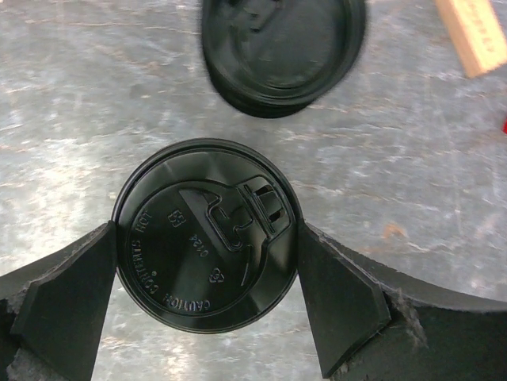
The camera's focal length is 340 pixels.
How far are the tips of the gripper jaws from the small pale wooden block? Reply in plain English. Distance from the fingertips to the small pale wooden block: 0.249 metres.
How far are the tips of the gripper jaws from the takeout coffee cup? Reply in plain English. Distance from the fingertips to the takeout coffee cup: 0.006 metres.
